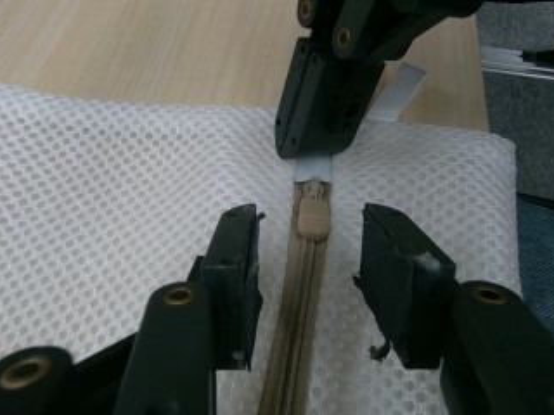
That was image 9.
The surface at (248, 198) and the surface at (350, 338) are 2in apart.
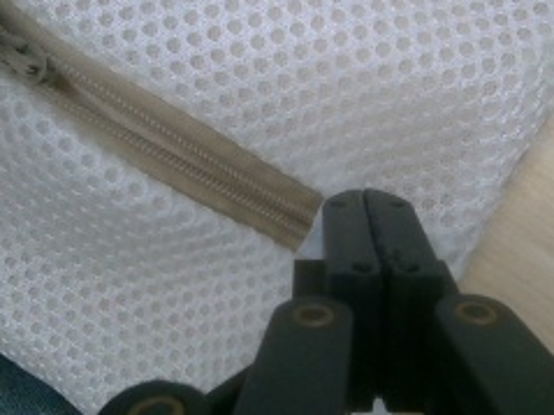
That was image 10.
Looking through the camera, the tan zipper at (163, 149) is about 4in away.
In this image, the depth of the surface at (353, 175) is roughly 4in.
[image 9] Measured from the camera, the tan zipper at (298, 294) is 5in away.
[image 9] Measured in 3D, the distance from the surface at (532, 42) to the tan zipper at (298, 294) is 48in.
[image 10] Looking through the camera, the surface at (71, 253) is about 5in away.
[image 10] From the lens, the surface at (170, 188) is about 4in away.
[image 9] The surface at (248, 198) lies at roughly 5in from the camera.
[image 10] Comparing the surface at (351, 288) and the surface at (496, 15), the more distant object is the surface at (496, 15).
